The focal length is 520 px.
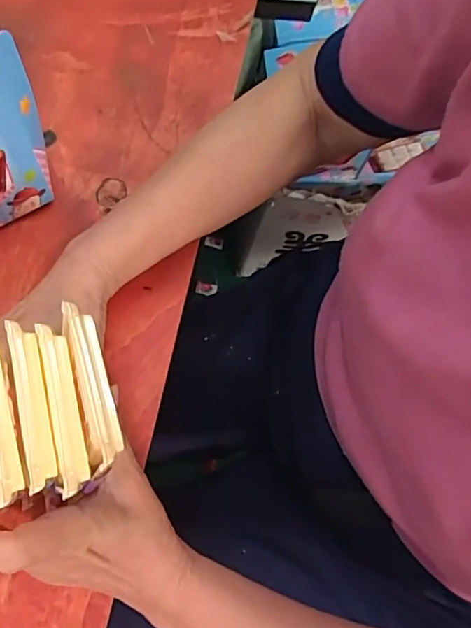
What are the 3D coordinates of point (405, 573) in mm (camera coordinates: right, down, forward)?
(116, 191, 397)

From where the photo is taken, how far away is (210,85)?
18.19 inches

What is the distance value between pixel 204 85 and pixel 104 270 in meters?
0.216

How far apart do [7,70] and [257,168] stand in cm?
17.2

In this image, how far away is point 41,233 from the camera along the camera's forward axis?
0.388 m

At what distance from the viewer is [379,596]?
399 mm

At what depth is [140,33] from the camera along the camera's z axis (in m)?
0.468

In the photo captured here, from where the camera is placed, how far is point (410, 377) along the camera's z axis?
292 mm

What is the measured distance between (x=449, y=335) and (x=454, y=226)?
0.166 ft

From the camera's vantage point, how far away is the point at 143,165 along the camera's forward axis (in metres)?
0.426

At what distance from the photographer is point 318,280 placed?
0.481 metres

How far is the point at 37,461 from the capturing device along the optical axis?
0.209m

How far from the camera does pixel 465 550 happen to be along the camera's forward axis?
0.879 feet

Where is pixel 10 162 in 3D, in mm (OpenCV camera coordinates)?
(-159, -103, 341)

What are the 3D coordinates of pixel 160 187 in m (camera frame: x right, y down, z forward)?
(-0.056, -0.083, 0.351)
